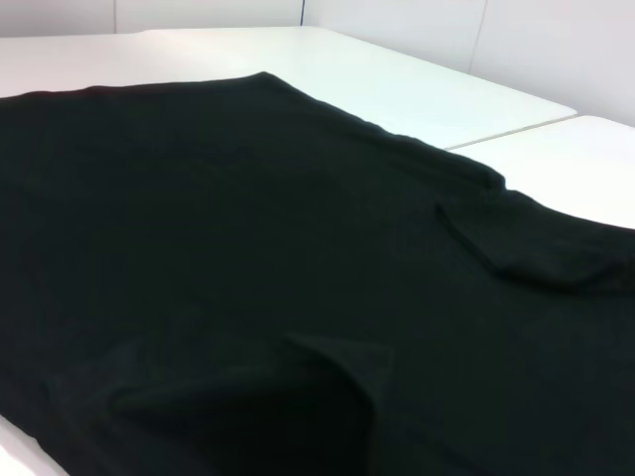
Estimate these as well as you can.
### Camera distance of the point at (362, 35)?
Roughly 1165 millimeters

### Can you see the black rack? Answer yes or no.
No

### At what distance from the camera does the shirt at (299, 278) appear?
Roughly 392 millimeters

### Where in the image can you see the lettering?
No lettering in view, so I can't say.

